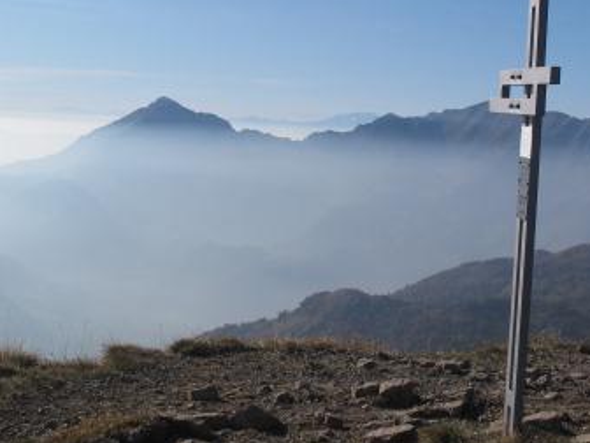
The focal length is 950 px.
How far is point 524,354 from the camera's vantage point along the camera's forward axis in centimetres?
898

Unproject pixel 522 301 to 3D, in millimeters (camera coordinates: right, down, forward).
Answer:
(2166, 762, 8923)

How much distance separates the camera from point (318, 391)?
568 inches

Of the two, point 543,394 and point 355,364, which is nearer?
point 543,394

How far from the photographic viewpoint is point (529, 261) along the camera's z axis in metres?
8.78

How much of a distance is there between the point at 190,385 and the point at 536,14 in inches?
345

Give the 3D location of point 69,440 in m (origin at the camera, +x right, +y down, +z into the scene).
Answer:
(-2.57, 2.50, 11.24)

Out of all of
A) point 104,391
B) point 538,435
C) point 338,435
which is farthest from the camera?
point 104,391

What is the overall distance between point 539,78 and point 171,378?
931 cm

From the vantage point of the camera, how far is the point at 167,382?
51.4 feet

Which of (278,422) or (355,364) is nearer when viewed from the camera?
(278,422)

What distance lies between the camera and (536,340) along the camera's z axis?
61.4 ft

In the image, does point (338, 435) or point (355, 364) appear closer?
point (338, 435)

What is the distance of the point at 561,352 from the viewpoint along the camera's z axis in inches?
691

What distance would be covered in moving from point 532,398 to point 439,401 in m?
1.49

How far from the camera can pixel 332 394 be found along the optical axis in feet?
46.5

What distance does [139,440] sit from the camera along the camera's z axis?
11017 mm

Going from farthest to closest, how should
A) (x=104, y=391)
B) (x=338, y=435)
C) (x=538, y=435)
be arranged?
(x=104, y=391), (x=338, y=435), (x=538, y=435)

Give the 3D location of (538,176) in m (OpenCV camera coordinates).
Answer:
(2.29, -0.42, 8.76)

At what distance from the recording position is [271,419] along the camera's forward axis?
12.1 meters

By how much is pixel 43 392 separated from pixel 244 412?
13.8 ft

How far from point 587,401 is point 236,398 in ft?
16.5

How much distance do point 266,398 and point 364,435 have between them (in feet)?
9.44
